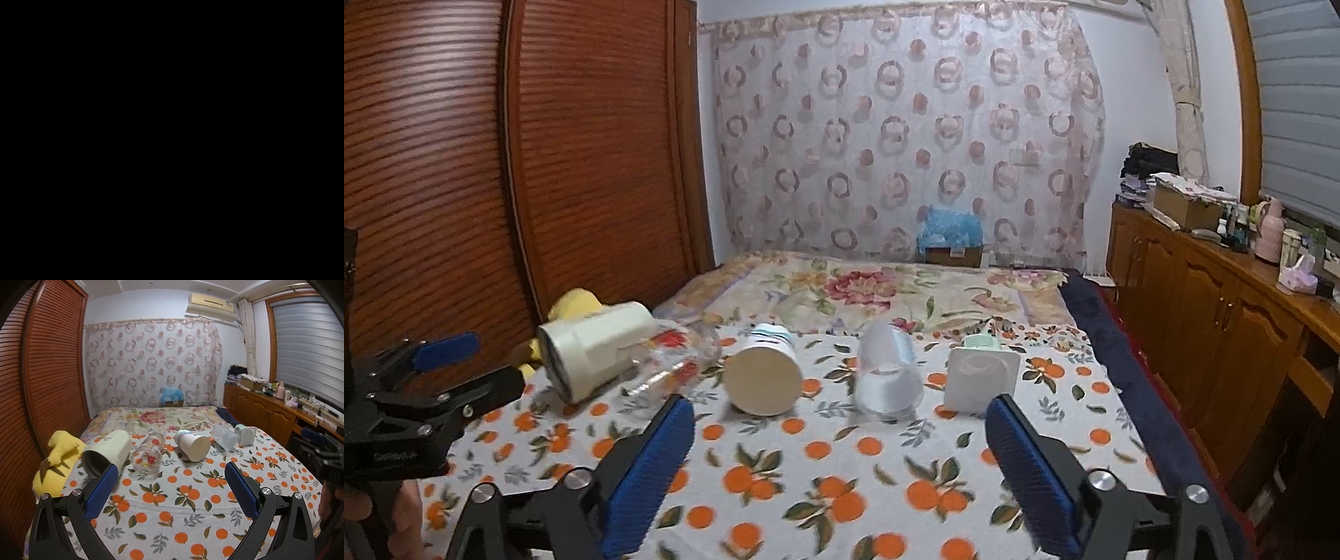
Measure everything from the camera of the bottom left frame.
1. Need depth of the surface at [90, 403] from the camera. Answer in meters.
It's 2.021m away.
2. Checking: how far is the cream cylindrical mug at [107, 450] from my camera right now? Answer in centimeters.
Roughly 23.7cm.
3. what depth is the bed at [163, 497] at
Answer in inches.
9.1in or so.
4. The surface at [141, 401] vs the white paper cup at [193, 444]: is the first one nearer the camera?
no
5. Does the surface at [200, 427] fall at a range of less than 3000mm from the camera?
yes
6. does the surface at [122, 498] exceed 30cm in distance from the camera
no
